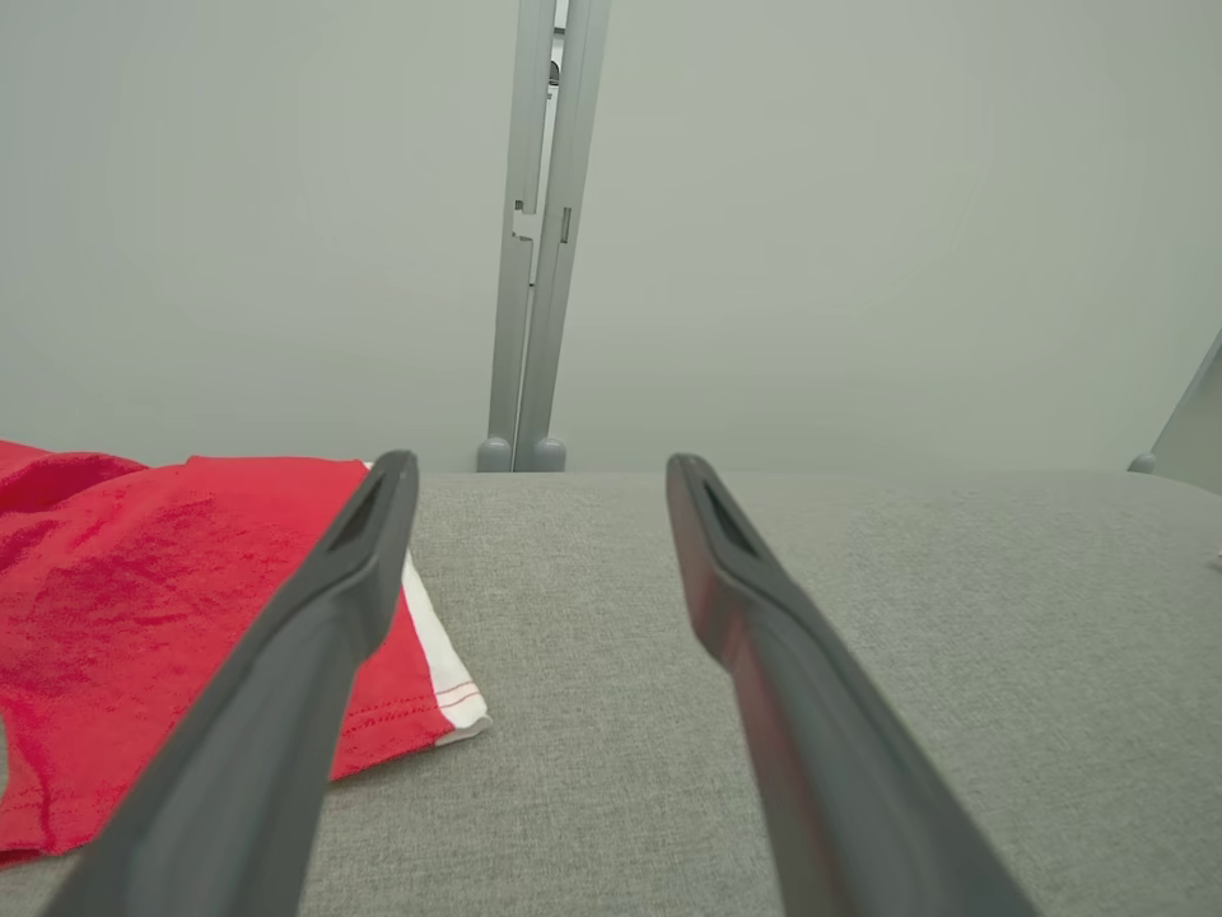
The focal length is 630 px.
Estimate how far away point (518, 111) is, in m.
0.579
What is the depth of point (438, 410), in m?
0.708
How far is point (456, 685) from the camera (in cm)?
23.4
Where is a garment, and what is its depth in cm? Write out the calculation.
Position in the image: (83, 564)
Edges: (4, 864), (40, 450)
Size in the image = sqrt((40 - 4)**2 + (864 - 450)**2) = 416 px
Real size ~ 14.4 cm
Depth = focal length * real size / size in the image = 630 * 14.4 / 416 = 21.8 cm
